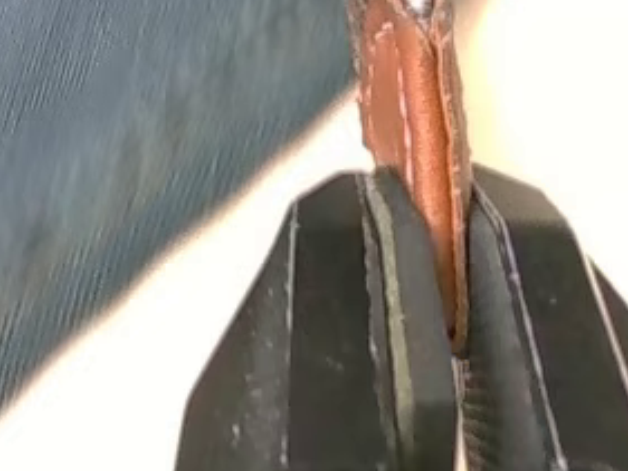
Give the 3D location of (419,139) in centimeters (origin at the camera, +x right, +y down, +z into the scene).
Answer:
(1.0, -1.0, 8.6)

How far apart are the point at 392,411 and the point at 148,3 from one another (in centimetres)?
8.7

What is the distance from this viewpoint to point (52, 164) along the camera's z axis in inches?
5.44

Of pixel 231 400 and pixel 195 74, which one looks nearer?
pixel 231 400

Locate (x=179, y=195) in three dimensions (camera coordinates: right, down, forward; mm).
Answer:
(-20, -6, 133)

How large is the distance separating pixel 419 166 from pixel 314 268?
0.060 feet

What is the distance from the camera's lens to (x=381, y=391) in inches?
2.54

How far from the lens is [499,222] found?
78 mm

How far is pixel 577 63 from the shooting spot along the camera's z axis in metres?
0.115

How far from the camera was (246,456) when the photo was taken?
0.063 metres

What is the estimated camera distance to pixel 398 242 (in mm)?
77

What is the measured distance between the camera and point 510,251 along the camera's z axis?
75 millimetres

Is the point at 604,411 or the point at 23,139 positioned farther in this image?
the point at 23,139

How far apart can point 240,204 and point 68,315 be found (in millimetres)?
35

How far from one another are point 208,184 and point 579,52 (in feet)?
0.185

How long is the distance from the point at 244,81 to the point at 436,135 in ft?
0.155

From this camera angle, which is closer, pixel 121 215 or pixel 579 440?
pixel 579 440

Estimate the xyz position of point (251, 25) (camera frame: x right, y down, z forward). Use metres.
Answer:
(-0.009, -0.030, 0.125)

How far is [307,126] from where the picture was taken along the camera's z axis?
0.125 metres

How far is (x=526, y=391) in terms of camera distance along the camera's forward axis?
6.5cm

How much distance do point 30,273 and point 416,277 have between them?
8.6 centimetres
